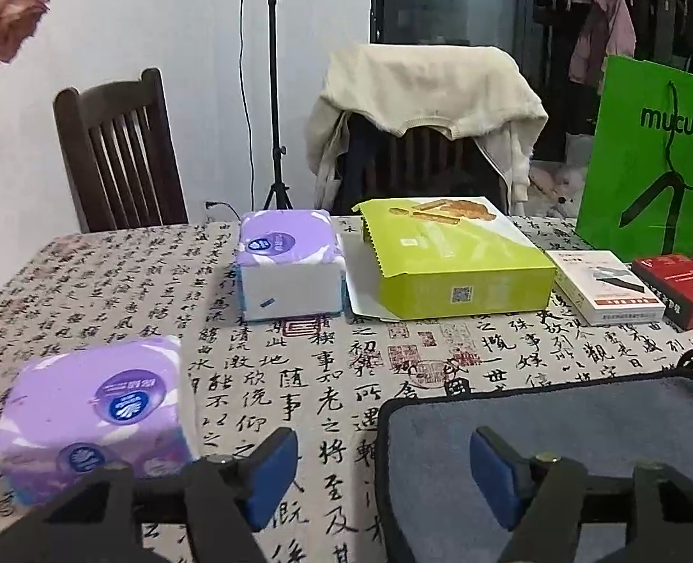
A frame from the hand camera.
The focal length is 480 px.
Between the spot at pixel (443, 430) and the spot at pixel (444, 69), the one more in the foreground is the spot at pixel (443, 430).
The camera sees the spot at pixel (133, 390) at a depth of 262 millimeters.
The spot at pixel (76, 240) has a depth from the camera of 655 millimeters.
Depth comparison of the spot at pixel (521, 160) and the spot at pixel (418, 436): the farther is the spot at pixel (521, 160).
